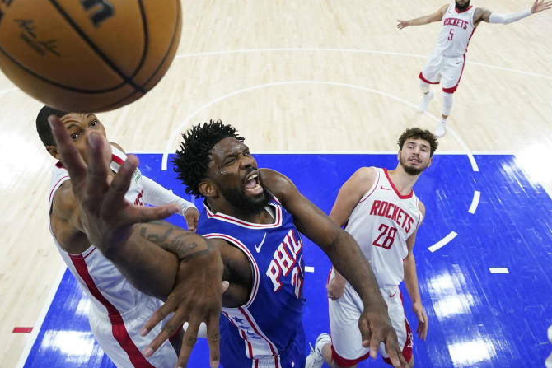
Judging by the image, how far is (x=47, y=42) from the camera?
4.32ft

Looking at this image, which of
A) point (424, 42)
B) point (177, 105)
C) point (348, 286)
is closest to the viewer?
point (348, 286)

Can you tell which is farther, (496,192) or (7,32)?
(496,192)

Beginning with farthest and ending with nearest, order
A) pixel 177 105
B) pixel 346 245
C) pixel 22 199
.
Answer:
1. pixel 177 105
2. pixel 22 199
3. pixel 346 245

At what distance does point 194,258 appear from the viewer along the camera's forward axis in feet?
4.39

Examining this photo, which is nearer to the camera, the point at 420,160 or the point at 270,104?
the point at 420,160

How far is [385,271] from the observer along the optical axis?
10.0ft

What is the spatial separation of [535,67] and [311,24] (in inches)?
149

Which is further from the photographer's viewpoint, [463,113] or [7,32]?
[463,113]

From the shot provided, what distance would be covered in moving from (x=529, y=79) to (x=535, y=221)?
3.39 metres

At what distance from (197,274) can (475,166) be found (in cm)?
476

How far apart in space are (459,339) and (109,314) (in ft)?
8.48

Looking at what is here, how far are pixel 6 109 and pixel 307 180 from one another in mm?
4298

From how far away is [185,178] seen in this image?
95.8 inches

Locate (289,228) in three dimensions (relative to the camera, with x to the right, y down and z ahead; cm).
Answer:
(6, 22, 233)

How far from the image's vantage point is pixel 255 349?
7.89ft

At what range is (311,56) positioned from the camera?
7622 mm

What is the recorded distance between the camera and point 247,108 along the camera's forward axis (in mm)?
6241

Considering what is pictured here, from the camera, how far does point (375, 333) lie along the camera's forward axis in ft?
6.04

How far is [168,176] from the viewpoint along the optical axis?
5.00 meters

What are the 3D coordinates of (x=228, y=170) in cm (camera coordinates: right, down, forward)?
(-23, -6, 224)

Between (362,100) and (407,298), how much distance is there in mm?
3319

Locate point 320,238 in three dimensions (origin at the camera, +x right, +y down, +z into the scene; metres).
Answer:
(0.22, 0.27, 2.35)
